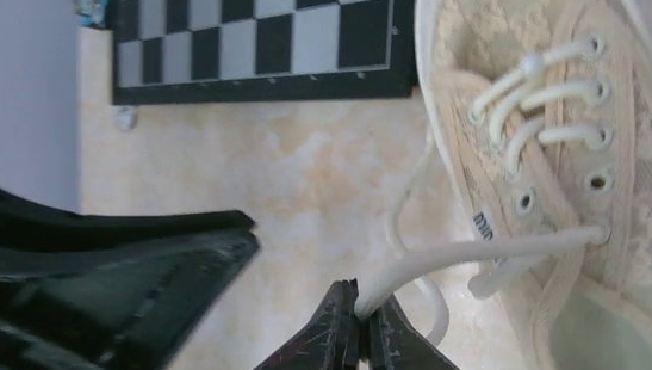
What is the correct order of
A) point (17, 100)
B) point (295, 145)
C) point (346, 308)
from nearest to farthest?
point (346, 308) < point (295, 145) < point (17, 100)

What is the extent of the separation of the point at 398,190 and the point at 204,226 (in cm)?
10.6

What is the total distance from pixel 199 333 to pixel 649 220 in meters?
0.36

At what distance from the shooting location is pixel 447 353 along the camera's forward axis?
264 mm

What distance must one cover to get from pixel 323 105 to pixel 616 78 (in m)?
0.19

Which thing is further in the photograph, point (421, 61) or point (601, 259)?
point (421, 61)

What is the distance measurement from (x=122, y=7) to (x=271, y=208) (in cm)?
22.9

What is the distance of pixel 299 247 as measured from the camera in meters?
0.34

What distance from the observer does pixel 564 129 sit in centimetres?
16.7

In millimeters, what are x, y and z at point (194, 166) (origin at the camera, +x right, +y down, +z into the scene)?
(-103, -14, 424)

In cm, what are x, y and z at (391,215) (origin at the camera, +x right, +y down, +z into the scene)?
(3.8, 1.7, 28.9)

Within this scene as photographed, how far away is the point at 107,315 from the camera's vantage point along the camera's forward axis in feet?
0.72

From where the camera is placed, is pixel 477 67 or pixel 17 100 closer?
pixel 477 67

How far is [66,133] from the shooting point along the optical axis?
61.9 centimetres

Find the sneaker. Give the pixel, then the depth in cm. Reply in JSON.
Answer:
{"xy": [646, 167], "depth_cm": 15.2}

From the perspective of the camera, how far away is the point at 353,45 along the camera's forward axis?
0.28 m

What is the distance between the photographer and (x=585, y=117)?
0.546 ft

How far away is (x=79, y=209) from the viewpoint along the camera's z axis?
584mm
